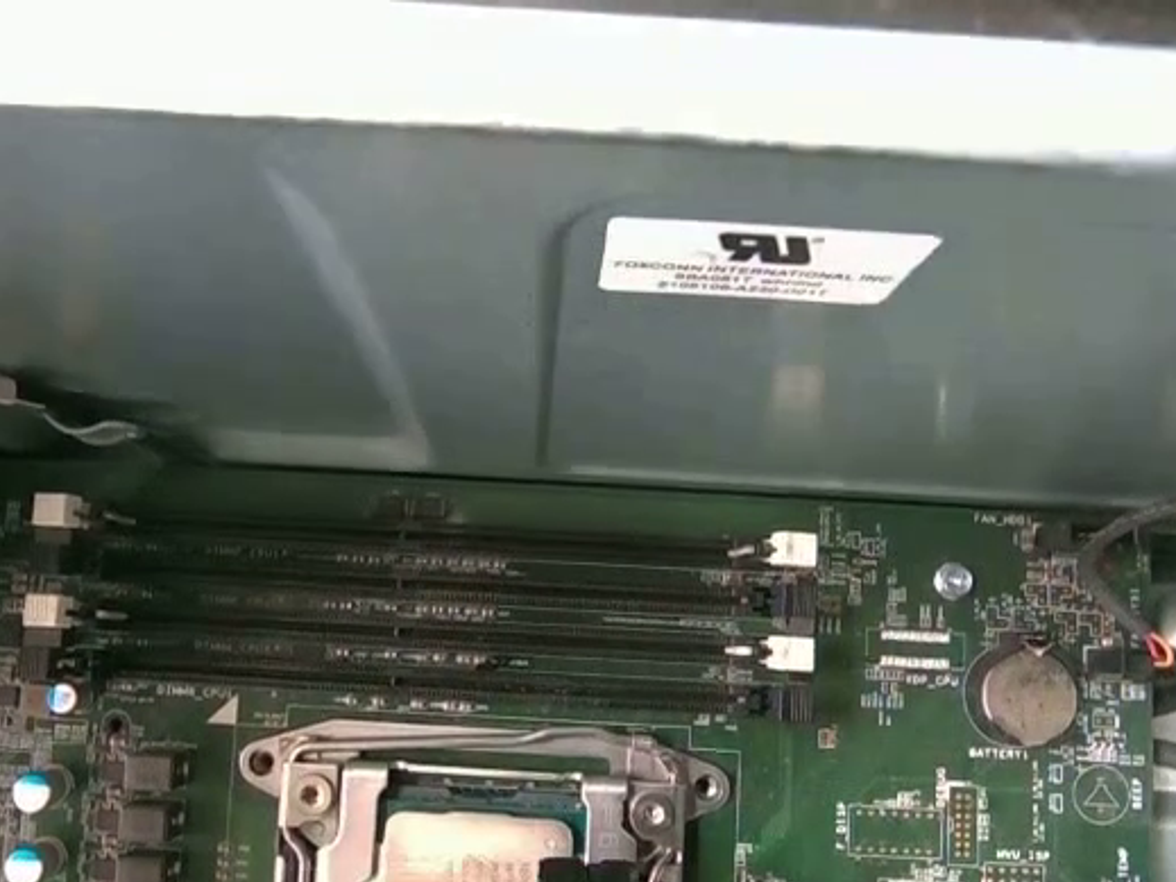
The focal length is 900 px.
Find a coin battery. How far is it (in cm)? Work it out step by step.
Position in the image: (1027, 692)
Opposite edges: (996, 663), (1065, 732)
Size in pixels = √((1065 - 996)² + (732 - 663)²) = 98 px
Physical size ≈ 2.0 cm
Distance from the camera = focal length × physical size / size in pixels = 900 × 2.0 / 98 = 18.4 cm
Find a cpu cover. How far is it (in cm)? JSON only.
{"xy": [606, 810], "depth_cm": 18.2}
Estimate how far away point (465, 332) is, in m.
0.111
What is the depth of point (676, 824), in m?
0.183
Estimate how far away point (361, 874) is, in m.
0.181
